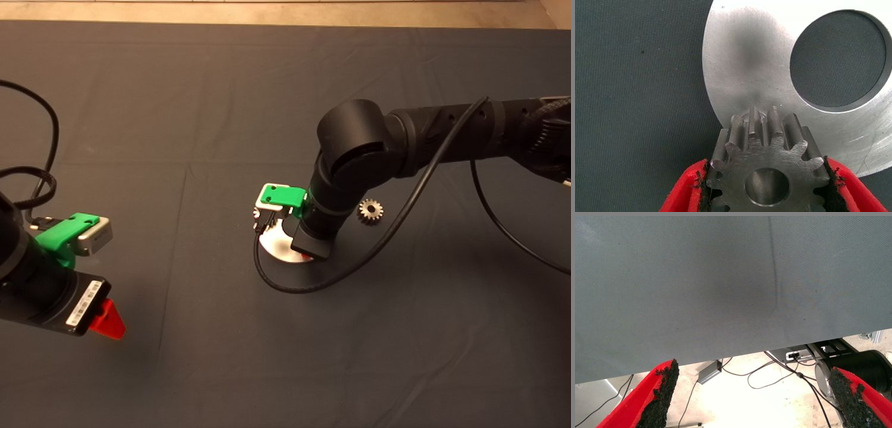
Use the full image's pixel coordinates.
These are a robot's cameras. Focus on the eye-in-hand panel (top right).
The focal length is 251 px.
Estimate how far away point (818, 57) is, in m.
0.128
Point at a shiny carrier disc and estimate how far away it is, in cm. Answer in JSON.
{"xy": [747, 46], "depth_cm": 12.1}
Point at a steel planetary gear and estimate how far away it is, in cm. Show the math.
Position in the image: (757, 207)
Edge pixels: (713, 152), (819, 187)
Span in the image = sqrt((819 - 713)**2 + (187 - 152)**2) = 112 px
Physical span ~ 3.7 cm
Depth = focal length * physical span / span in the image = 251 * 3.7 / 112 = 8.3 cm
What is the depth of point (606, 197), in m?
0.163
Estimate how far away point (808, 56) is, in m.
0.128
